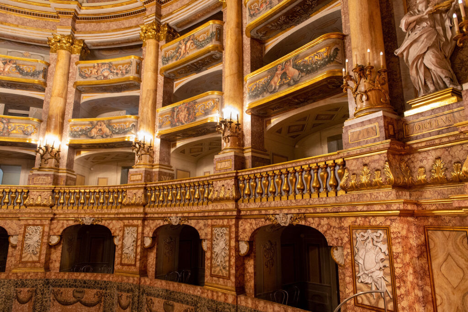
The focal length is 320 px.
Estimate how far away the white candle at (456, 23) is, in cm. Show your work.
Endpoints: (454, 12), (458, 34)
Real size ~ 26.0 cm
Size in the image = sqrt((458 - 454)**2 + (34 - 12)**2) = 22 px
Distance = focal length * real size / size in the image = 320 * 26.0 / 22 = 378.2 cm
